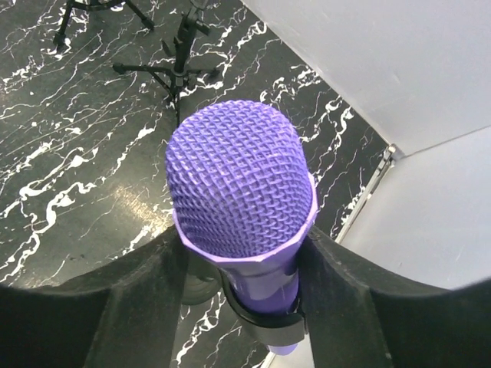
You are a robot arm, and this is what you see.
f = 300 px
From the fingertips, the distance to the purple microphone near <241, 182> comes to 59 mm.
